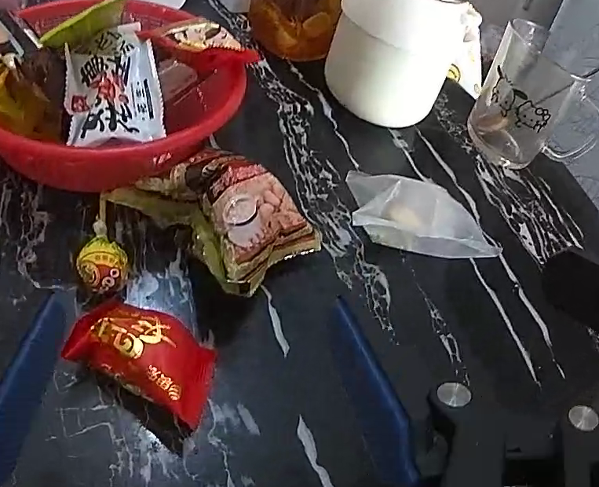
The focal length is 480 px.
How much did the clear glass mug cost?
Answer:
The photo can't show what the mug cost.
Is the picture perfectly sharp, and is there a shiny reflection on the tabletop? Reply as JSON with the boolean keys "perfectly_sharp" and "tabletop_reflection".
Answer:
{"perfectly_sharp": false, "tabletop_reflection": true}
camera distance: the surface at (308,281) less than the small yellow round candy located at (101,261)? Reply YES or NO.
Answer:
NO.
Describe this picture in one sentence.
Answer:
A gripper reaches over a black marble-patterned table holding wrapped snacks, a lollipop, a red basket of more packets, a clear plastic bag, a white container and a glass mug.
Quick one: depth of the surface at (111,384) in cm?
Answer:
About 20.1 centimeters.
